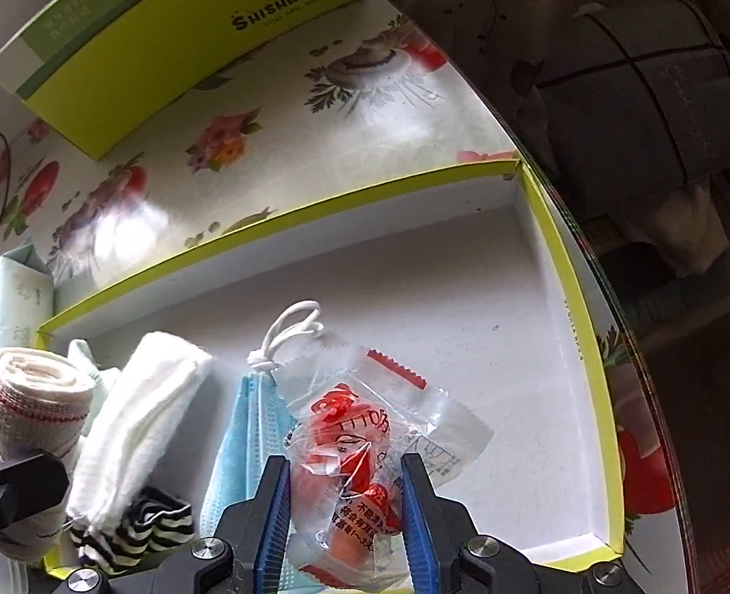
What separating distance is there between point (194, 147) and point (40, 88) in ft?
0.48

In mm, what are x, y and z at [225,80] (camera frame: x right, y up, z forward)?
(-106, 176, 289)

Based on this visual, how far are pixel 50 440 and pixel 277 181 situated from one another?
0.18 metres

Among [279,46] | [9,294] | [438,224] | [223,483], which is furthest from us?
[279,46]

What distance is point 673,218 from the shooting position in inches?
15.37

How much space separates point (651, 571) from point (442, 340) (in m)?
0.14

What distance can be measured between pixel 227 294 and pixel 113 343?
0.09 metres

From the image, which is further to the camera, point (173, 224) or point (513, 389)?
point (173, 224)

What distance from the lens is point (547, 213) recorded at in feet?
0.47

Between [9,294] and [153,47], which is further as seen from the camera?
[153,47]

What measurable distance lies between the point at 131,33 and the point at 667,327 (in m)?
0.63

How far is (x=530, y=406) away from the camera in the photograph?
0.15 metres

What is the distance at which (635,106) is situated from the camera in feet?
1.19

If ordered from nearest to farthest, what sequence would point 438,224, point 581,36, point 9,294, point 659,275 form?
point 438,224
point 9,294
point 581,36
point 659,275

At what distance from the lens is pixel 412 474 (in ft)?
0.33

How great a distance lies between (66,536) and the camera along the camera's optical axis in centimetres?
16.7

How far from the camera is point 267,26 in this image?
11.10 inches

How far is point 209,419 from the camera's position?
0.18 meters

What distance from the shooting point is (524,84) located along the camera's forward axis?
12.87 inches

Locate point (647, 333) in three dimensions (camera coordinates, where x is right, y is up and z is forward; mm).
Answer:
(353, -31, 435)

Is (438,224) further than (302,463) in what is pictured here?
Yes

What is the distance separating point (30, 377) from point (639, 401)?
220mm

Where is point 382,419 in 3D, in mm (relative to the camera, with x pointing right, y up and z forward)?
(5, -35, 116)
